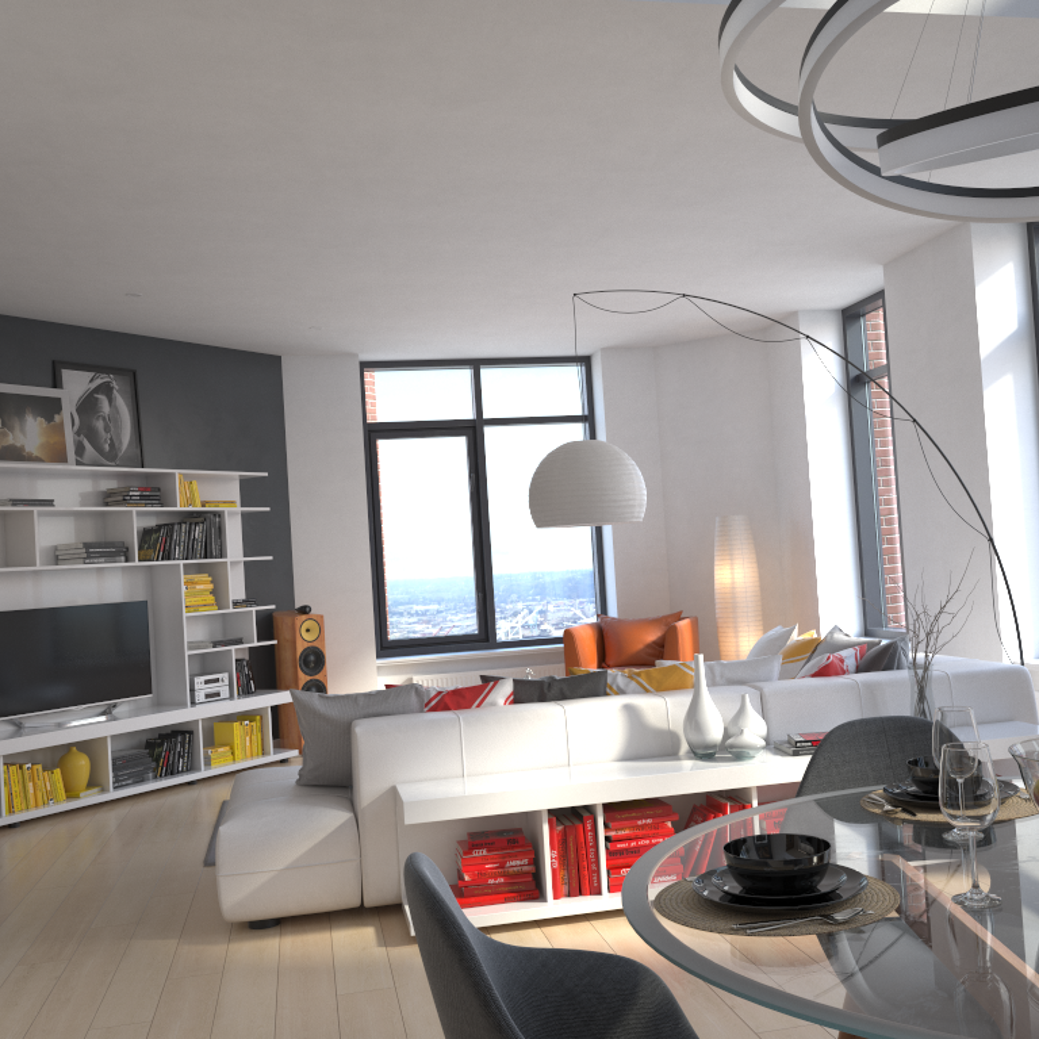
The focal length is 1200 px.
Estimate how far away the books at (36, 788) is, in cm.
688.5
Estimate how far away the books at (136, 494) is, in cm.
781.0
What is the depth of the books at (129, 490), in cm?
781.4
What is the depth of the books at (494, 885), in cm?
441.5
